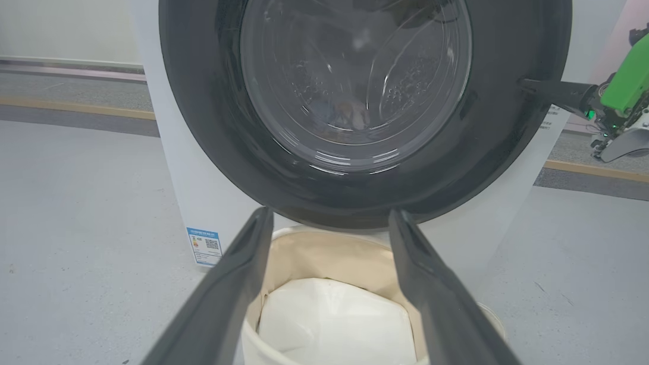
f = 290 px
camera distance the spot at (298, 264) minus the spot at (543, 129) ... 0.173 metres
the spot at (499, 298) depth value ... 0.637 metres
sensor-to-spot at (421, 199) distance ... 0.417 metres
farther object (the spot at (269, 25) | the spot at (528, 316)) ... The spot at (528, 316)
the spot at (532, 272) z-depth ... 0.704 metres
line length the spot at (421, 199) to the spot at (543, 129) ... 0.187 metres
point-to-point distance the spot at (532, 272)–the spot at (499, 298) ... 0.152 metres
